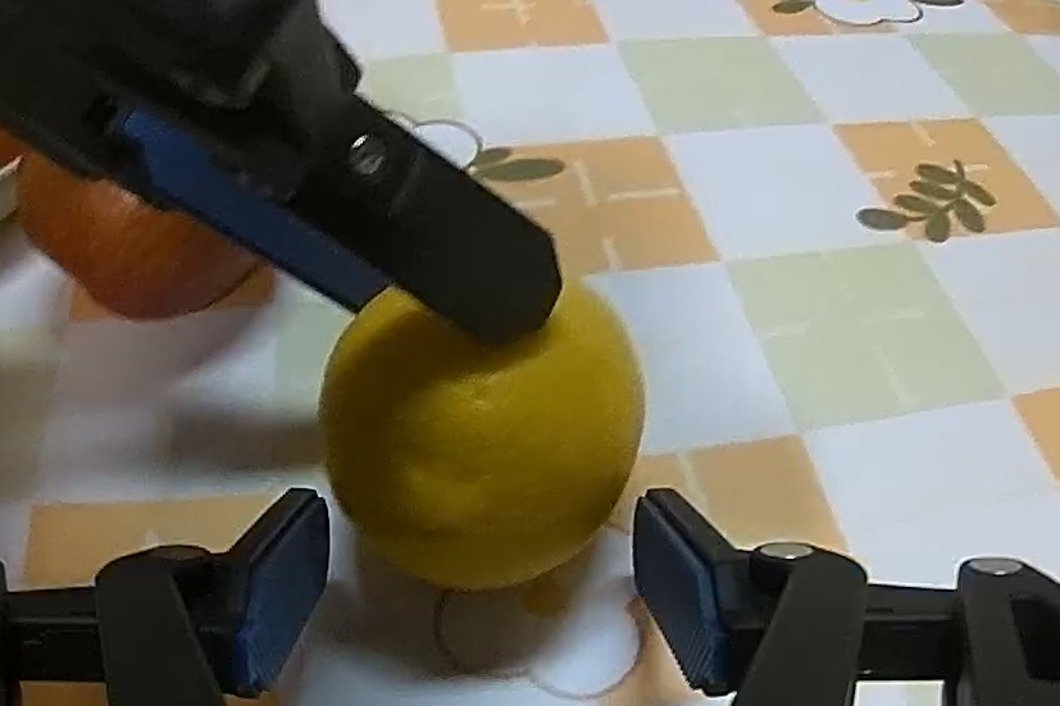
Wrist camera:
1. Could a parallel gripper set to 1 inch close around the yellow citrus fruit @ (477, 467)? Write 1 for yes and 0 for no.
0
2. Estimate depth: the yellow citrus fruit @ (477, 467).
approx. 13 centimeters
